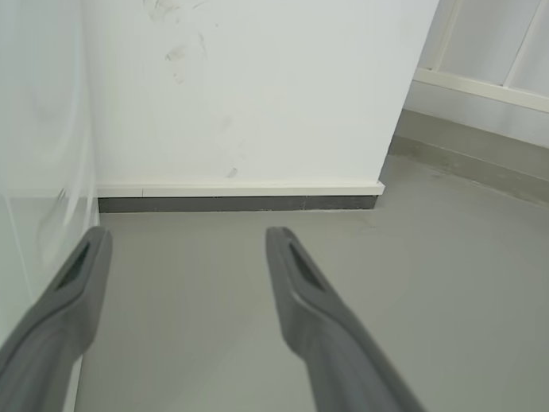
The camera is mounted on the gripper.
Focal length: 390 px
Let me know the depth of the spot at (179, 29).
A) 61 inches B) 88 inches C) 42 inches D) 29 inches

D) 29 inches

Compare the spot at (368, 91) with the spot at (516, 215): which one is closer to the camera?
A) the spot at (516, 215) B) the spot at (368, 91)

B) the spot at (368, 91)

The spot at (296, 2) and the spot at (339, 207): which of them is farther from the lens?
A) the spot at (339, 207) B) the spot at (296, 2)

A) the spot at (339, 207)

depth from camera for the spot at (49, 178)
A) 7 inches B) 15 inches C) 3 inches

B) 15 inches

Need depth of the spot at (450, 36) from the camera.
A) 30 inches B) 56 inches

B) 56 inches

